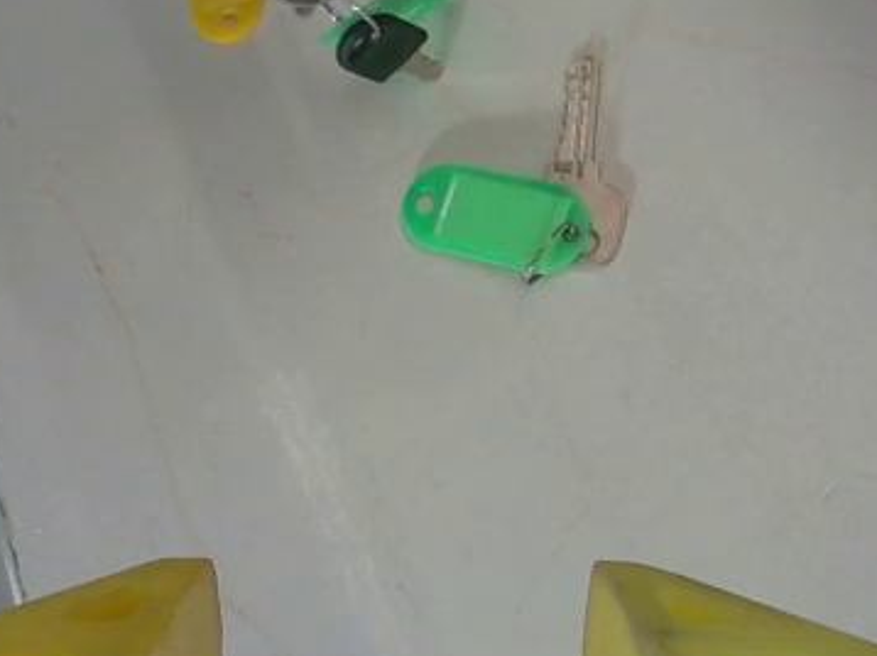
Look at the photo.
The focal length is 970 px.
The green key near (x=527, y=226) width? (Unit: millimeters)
22 millimetres
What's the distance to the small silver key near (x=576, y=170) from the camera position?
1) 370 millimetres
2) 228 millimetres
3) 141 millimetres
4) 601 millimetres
2) 228 millimetres
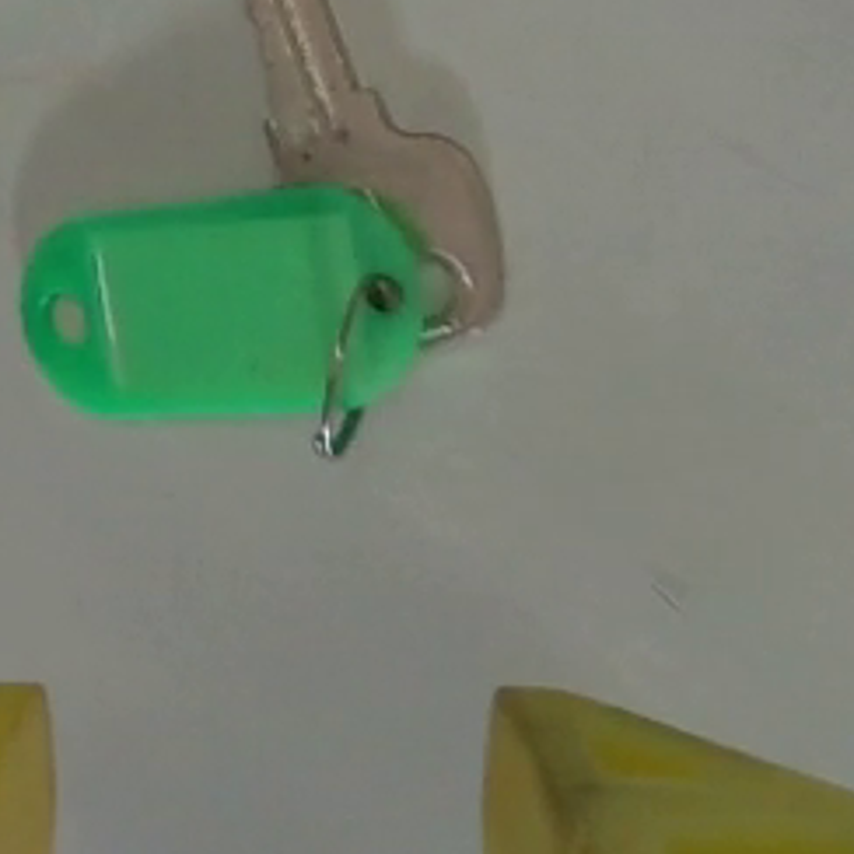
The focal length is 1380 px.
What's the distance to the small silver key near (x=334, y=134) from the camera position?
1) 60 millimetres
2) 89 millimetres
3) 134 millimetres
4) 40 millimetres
3) 134 millimetres
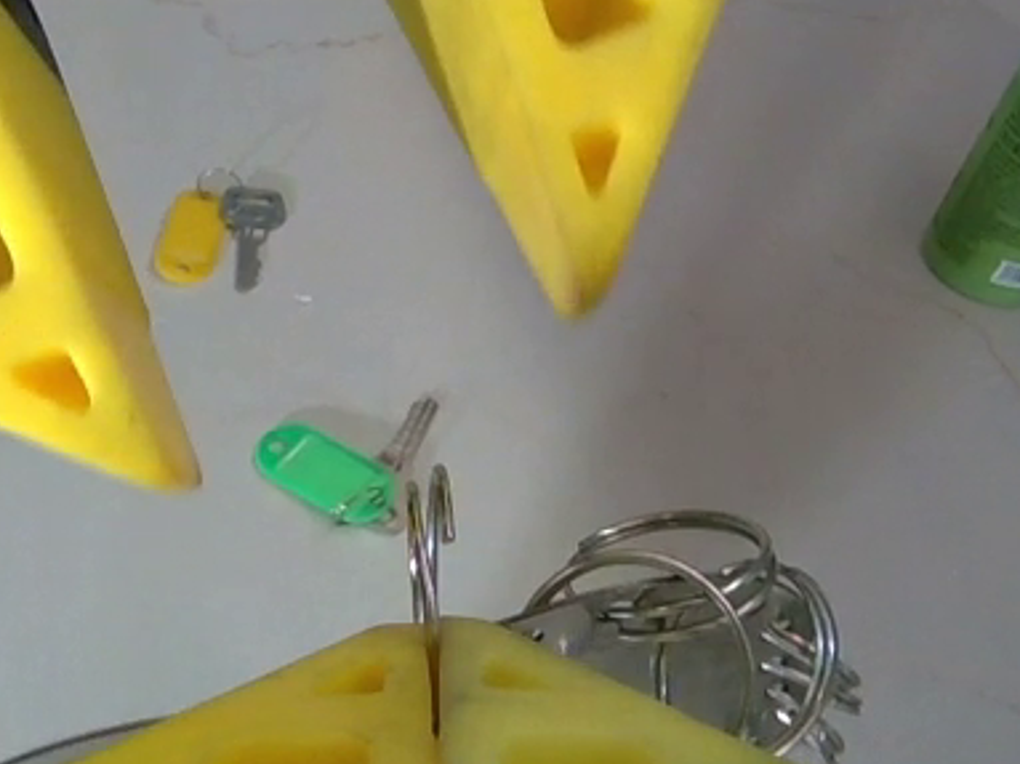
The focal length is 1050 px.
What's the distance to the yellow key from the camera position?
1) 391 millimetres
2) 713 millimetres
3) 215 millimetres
1) 391 millimetres
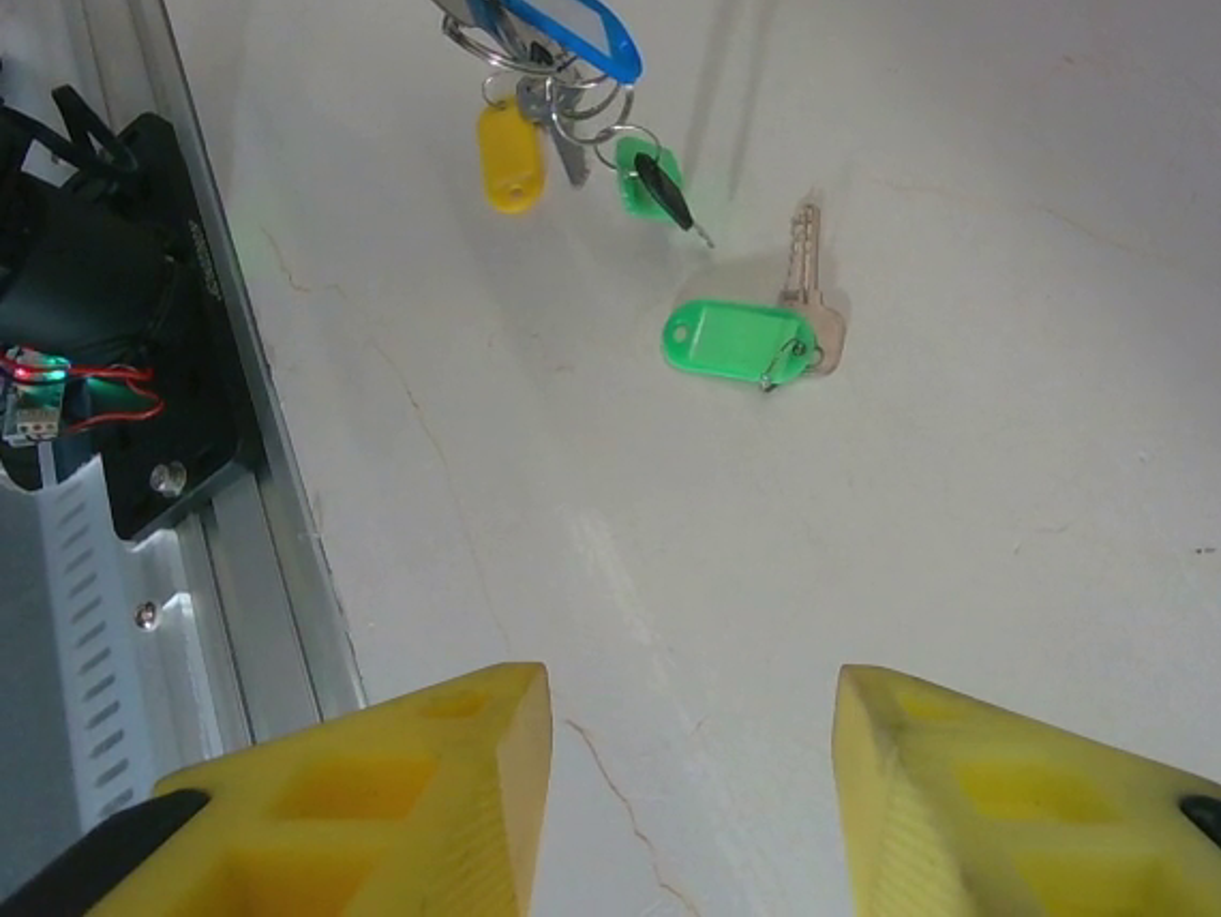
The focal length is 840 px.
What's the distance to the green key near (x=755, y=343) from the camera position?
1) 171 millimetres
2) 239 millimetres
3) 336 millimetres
2) 239 millimetres
